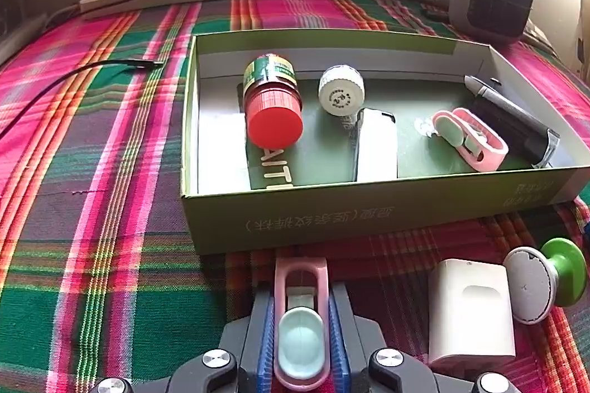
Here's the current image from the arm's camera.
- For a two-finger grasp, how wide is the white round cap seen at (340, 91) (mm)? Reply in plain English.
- To fit around the white round cap seen at (340, 91), the fingers should spread 27 mm.
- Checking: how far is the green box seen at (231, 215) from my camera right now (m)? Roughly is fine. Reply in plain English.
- From the viewpoint of this photo, the green box seen at (231, 215) is 0.12 m away.
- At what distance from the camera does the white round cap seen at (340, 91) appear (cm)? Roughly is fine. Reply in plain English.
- Relative to the camera, the white round cap seen at (340, 91) sits at a depth of 19 cm.
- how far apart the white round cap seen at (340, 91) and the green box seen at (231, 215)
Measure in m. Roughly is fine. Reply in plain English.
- The estimated distance from the green box seen at (231, 215) to the white round cap seen at (340, 91) is 0.11 m.
